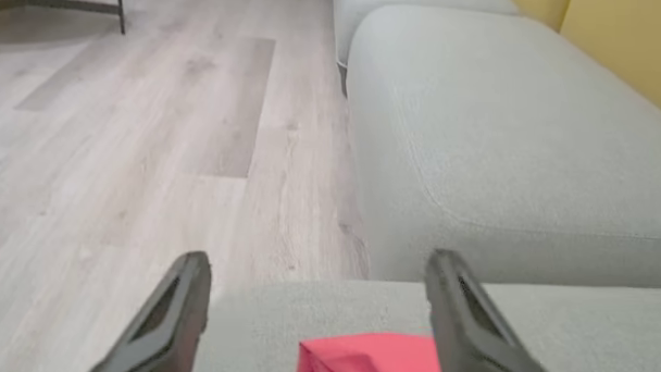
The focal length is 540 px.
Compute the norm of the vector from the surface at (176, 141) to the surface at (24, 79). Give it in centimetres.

~69.0 cm

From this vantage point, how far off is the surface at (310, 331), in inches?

~19.5 in

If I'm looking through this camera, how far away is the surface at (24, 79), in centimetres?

~178.2 cm

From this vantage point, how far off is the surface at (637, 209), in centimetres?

~75.2 cm

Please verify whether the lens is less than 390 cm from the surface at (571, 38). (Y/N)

Y

